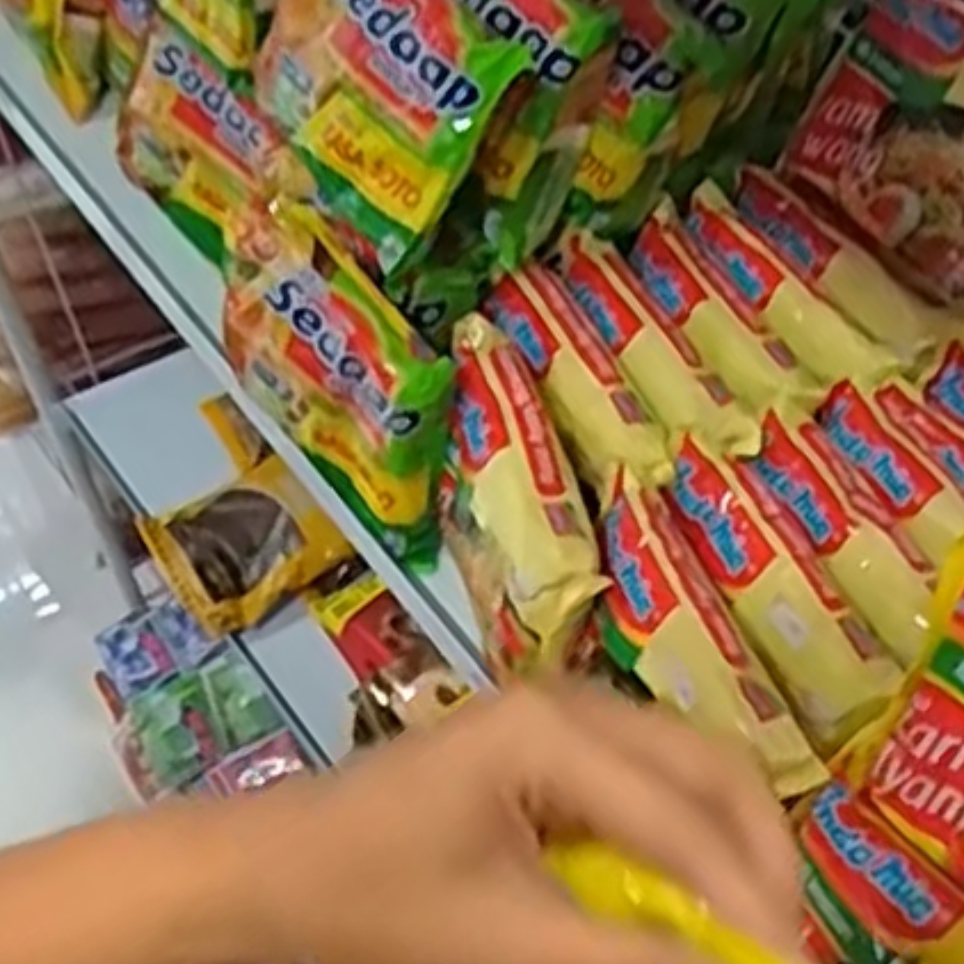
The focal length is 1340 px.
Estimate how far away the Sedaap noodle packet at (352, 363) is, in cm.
56.3
